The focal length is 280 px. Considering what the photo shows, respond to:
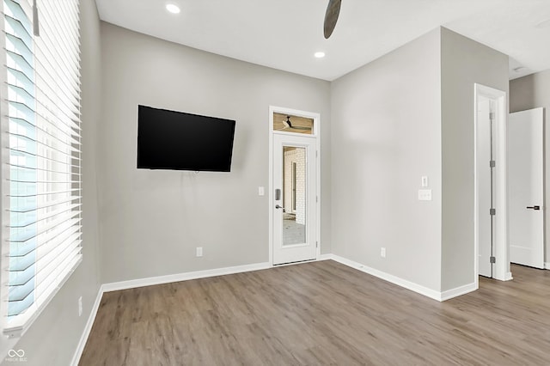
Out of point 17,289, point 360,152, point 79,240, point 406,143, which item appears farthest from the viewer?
point 360,152

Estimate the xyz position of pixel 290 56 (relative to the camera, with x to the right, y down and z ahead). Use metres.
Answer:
(0.23, -1.80, 3.96)

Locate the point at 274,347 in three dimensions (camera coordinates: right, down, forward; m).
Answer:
(0.00, 1.32, 2.24)

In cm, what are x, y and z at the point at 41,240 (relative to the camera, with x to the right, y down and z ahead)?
(-109, 27, 130)

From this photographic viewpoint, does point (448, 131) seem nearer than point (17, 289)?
No

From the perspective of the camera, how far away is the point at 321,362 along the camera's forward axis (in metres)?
2.04

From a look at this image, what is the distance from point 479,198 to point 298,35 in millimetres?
3327

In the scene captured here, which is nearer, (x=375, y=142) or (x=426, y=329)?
(x=426, y=329)

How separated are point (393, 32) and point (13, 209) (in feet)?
12.4

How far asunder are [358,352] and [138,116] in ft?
10.3

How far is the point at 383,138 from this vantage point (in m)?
3.90

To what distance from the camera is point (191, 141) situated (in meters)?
3.47

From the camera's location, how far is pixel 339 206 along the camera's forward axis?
4.70m

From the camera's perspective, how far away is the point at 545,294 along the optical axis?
3.29 meters

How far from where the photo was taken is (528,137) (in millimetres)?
4379

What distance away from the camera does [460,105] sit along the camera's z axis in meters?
3.32

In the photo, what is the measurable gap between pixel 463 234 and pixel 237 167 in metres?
3.02

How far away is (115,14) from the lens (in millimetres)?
3072

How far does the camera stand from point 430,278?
10.6ft

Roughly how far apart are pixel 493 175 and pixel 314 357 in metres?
3.47

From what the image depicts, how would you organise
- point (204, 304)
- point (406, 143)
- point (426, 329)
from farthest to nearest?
point (406, 143) → point (204, 304) → point (426, 329)

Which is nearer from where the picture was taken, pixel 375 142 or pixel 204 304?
pixel 204 304

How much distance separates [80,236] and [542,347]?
12.3 feet
